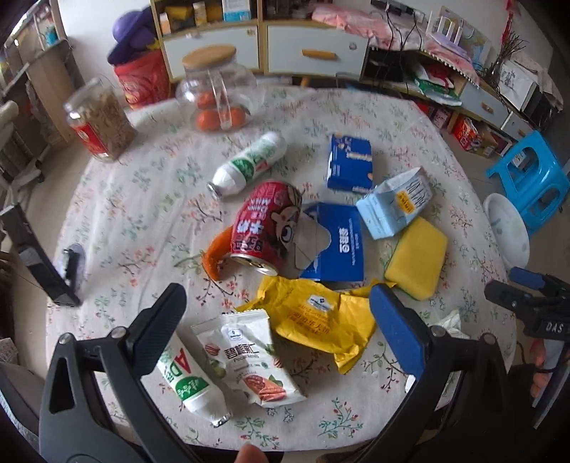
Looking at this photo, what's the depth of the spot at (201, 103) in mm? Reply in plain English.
Approximately 270 millimetres.
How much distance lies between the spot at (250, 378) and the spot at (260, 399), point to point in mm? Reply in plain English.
Looks like 24 millimetres.
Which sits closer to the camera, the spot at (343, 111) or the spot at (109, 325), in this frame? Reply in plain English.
The spot at (109, 325), I think.
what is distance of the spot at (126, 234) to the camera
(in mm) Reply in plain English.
Estimated at 240 millimetres.
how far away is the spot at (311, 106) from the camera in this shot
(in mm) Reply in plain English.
It's 368 millimetres away.
